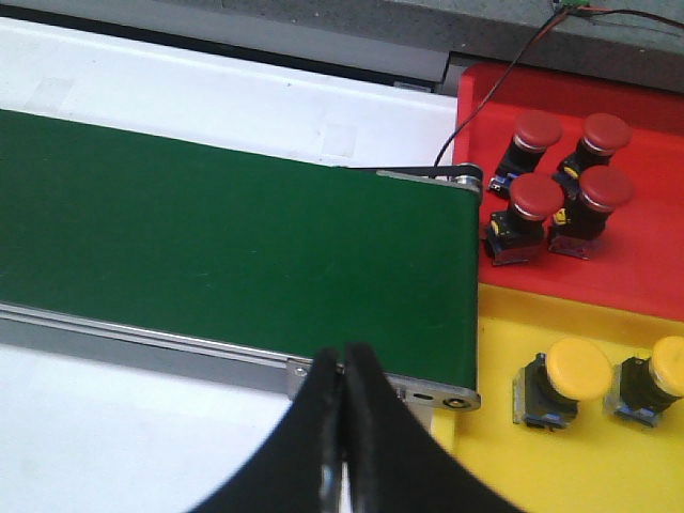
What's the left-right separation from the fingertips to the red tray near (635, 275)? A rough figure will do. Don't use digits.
Right by twenty-three centimetres.

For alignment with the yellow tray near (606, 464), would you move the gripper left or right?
Right.

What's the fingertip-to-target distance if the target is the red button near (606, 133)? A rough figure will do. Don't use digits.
Thirty-eight centimetres.

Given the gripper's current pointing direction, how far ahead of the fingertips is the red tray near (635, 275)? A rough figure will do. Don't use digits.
Thirty centimetres.

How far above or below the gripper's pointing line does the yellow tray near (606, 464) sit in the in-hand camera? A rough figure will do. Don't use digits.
Down by eighteen centimetres.

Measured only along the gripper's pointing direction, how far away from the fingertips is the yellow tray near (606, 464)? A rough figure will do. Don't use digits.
Eighteen centimetres.

